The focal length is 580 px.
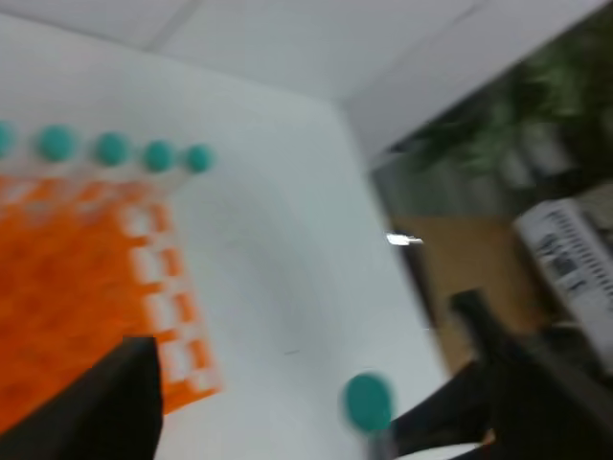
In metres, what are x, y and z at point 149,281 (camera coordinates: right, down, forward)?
(-0.144, 0.051, 0.543)

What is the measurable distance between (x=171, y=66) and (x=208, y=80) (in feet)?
0.173

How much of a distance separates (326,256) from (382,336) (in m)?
0.128

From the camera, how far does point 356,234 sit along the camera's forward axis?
81.9 cm

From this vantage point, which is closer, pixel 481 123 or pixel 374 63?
pixel 374 63

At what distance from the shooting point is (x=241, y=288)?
62.2 cm

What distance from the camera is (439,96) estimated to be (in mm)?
1070

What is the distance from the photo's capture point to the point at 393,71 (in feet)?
3.019

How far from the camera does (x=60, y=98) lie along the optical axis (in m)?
0.574

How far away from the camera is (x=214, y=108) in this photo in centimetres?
72.6

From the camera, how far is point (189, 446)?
1.640 ft

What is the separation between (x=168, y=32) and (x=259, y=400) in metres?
0.418

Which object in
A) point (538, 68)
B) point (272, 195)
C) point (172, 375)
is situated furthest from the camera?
point (538, 68)

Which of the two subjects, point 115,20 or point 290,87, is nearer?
point 115,20

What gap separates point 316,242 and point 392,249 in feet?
0.542

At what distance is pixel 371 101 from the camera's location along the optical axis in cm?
100.0

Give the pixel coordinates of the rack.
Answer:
(67,278)

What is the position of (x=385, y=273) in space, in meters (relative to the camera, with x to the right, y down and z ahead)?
(0.115, 0.067, 0.826)
